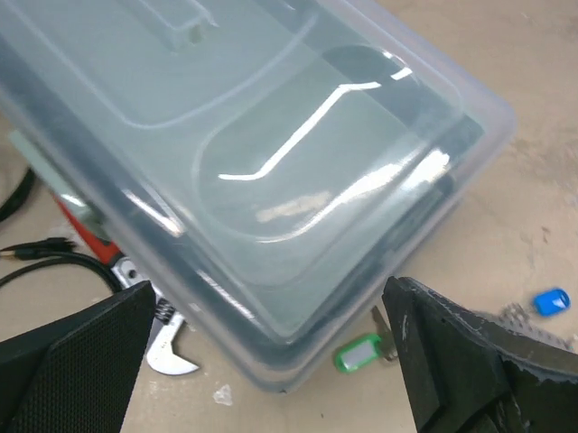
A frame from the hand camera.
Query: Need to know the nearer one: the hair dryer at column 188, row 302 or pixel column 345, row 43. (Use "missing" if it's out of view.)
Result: missing
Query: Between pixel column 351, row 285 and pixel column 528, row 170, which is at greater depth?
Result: pixel column 528, row 170
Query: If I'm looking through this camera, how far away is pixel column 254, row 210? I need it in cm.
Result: 17.5 cm
